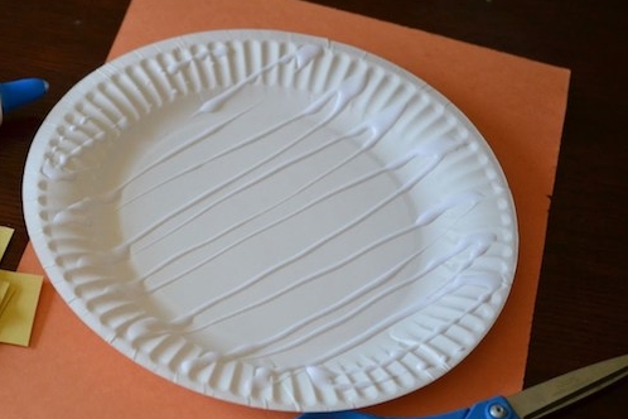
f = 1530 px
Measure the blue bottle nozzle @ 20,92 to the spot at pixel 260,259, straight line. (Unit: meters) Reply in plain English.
A straight line from the blue bottle nozzle @ 20,92 to the spot at pixel 260,259 would be 0.139 m long.
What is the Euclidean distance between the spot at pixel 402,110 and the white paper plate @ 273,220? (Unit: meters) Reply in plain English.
The distance of the spot at pixel 402,110 from the white paper plate @ 273,220 is about 0.092 m.
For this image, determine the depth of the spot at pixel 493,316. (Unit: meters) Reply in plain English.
Relative to the camera, the spot at pixel 493,316 sits at a depth of 0.692 m.
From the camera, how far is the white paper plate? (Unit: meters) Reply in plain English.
The white paper plate sits 0.719 m from the camera.
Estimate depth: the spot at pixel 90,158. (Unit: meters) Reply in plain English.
Seen from the camera, the spot at pixel 90,158 lies at a depth of 0.717 m.
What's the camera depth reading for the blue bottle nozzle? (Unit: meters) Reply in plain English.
From where the picture was taken, the blue bottle nozzle is about 0.725 m away.
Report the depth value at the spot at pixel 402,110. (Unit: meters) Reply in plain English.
The distance between the lens and the spot at pixel 402,110 is 0.753 m.
